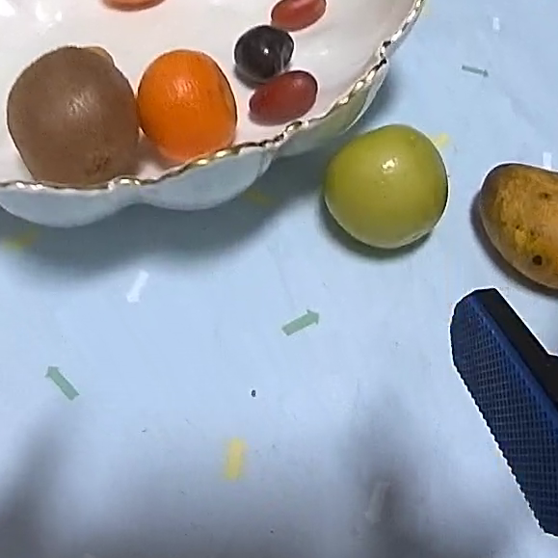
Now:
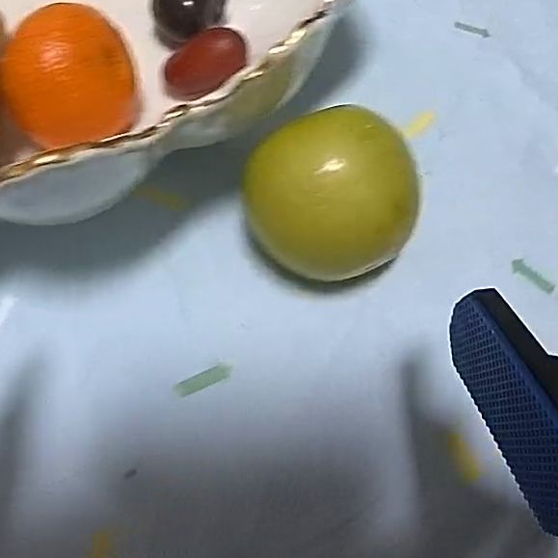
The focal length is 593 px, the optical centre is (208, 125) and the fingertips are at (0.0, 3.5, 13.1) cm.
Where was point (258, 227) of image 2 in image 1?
[335, 211]
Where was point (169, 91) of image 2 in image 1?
[256, 118]
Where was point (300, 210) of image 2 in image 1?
[369, 195]
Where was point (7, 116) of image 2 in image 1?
[143, 133]
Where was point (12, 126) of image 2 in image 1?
[146, 141]
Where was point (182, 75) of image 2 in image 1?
[267, 106]
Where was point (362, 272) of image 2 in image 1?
[411, 240]
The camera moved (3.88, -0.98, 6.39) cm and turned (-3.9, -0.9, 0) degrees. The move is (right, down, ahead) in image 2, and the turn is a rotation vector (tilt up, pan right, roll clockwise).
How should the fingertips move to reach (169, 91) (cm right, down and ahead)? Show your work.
In image 1: (256, 118)
Lens distortion: small
Without the rotation = (256, 118) rotated by (3.9, 0.9, 0) degrees = (266, 77)
Parallax in x = 266 − 169 = 97 px
Pixels from centre = 266 − 208 = 58 px
Depth = (focal length × move right − pixels from centre × move ahead) / parallax = (593 × 3.88 − 58 × 6.39) / 97 = (2300.84 − 370.62) / 97 = 1930.22 / 97 = 19.9 cm
Right of the camera = (x − centre x) × depth / focal length = (169 − 208) × 19.9 / 593 = -1.3 cm
Down from the camera = (y − centre y) × depth / focal length = (91 − 125) × 19.9 / 593 = -1.1 cm
Offset = (right, down, depth) − fingertips = (-1.3, -1.1, 19.9) − (0.0, 3.5, 13.1) = (-1.3, -4.6, 6.8) cm
Would the fingertips close on that exact spot? no
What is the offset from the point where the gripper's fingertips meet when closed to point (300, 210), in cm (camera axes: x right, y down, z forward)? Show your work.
In image 1: (369, 195)
Lens distortion: too large to triangulate
Depth ≈ 14.1 cm
Right of the camera = (x − centre x) × depth / focal length = (300 − 208) × 14.1 / 593 = 2.2 cm
Down from the camera = (y − centre y) × depth / focal length = (210 − 125) × 14.1 / 593 = 2.0 cm
Offset = (right, down, depth) − fingertips = (2.2, 2.0, 14.1) − (0.0, 3.5, 13.1) = (2.2, -1.5, 1.0) cm
Would the fingertips close on that exact spot? maybe
